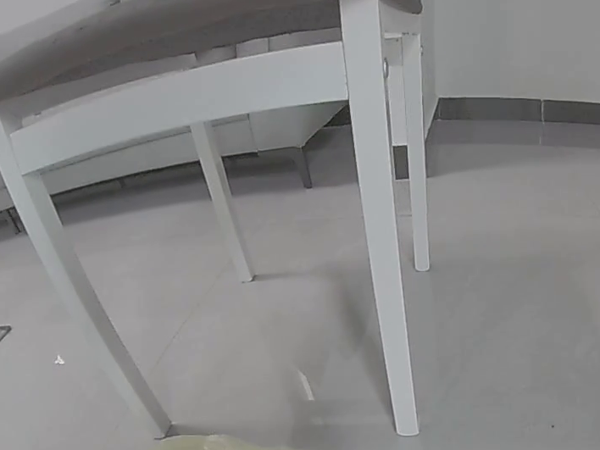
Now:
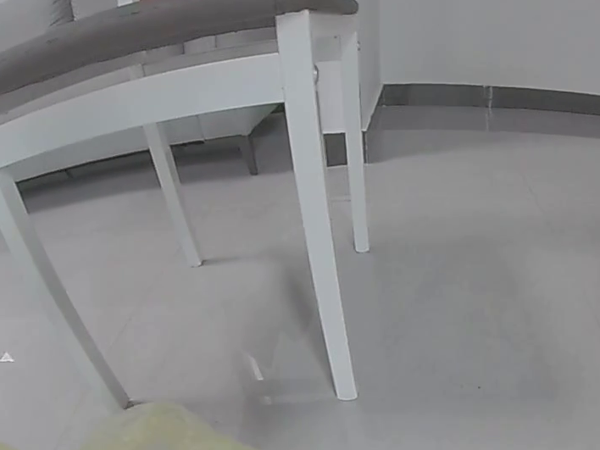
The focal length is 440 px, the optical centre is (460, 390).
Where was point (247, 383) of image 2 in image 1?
[297, 405]
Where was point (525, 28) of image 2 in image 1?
[582, 40]
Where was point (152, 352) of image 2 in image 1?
[197, 372]
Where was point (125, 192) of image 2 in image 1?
[177, 203]
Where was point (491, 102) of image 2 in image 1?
[547, 117]
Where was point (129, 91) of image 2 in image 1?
[169, 86]
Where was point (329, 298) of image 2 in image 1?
[393, 326]
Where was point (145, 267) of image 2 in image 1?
[193, 280]
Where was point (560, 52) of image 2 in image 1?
out of view
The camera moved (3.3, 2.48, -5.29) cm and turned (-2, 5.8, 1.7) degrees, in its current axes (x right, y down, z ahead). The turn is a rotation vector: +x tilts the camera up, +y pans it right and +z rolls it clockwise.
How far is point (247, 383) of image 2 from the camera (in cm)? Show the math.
Match in image 1: (297, 405)
Lens distortion: too large to triangulate
Depth by eye ~ 56.6 cm
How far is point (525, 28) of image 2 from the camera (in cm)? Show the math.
Match in image 1: (582, 40)
Lens distortion: too large to triangulate
Depth by eye ~ 140.6 cm
